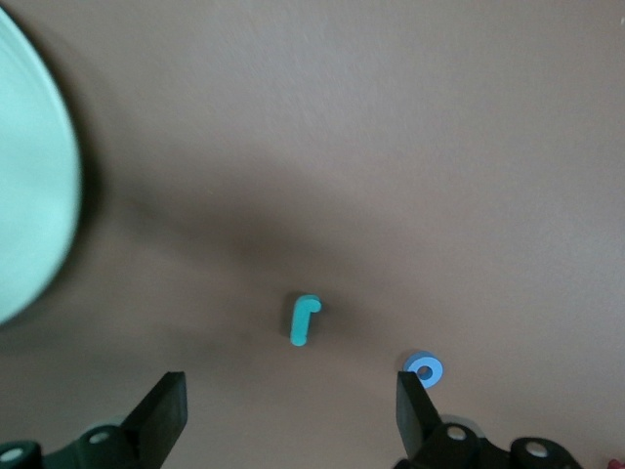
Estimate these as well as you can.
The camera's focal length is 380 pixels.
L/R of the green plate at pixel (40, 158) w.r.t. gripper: left
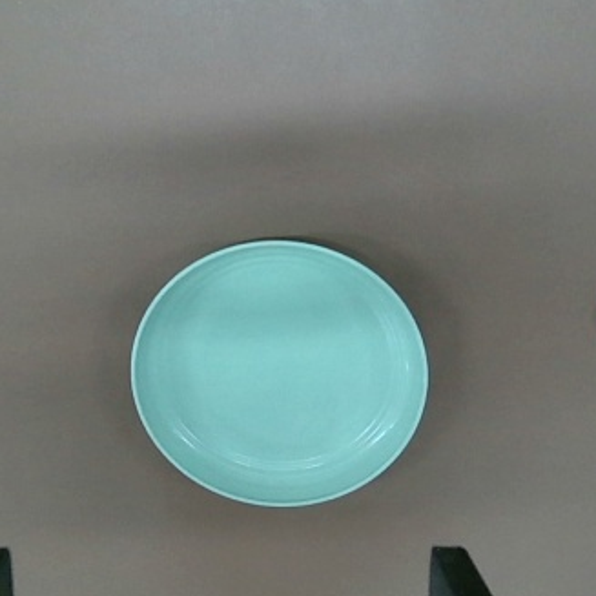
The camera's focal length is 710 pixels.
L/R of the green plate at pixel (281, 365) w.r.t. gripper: right
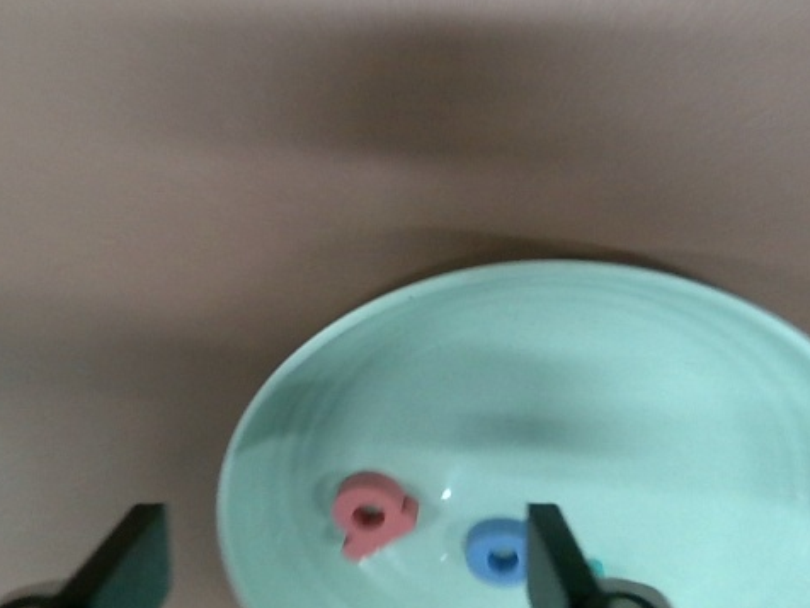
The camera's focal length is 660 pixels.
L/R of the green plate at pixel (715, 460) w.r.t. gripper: right
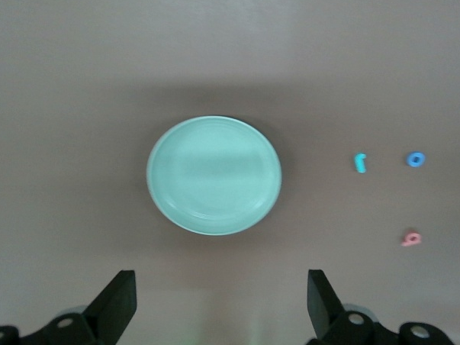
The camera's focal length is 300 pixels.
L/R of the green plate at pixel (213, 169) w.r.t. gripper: left
